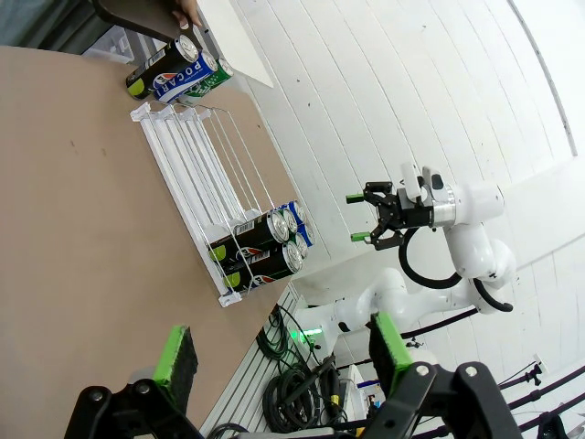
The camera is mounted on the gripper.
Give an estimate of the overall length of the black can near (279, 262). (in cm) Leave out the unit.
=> 14.2
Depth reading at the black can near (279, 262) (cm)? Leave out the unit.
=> 52.9
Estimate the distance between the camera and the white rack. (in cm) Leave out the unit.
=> 63.0
